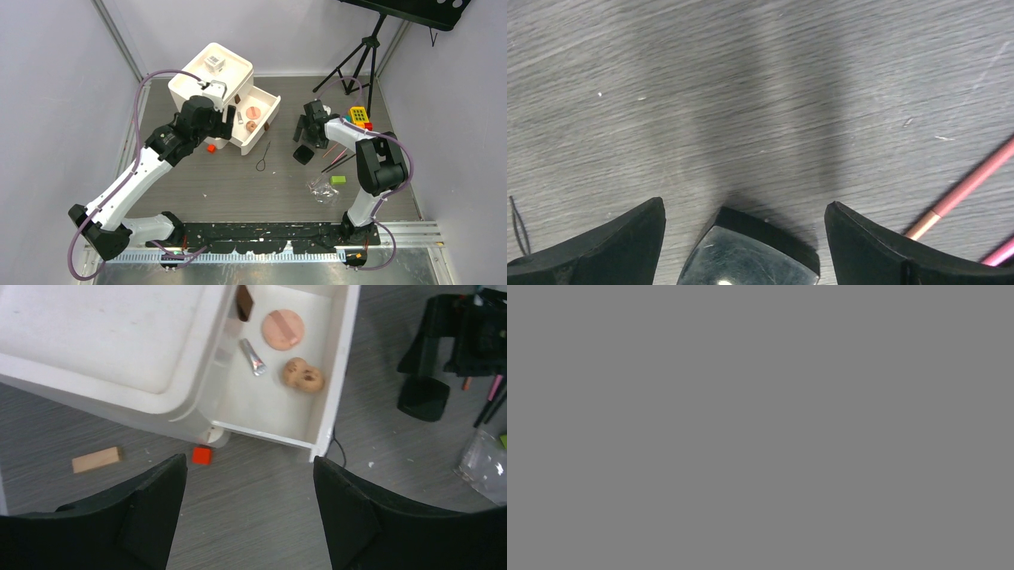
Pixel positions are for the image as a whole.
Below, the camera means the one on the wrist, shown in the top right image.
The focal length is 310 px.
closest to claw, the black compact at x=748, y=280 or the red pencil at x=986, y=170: the black compact
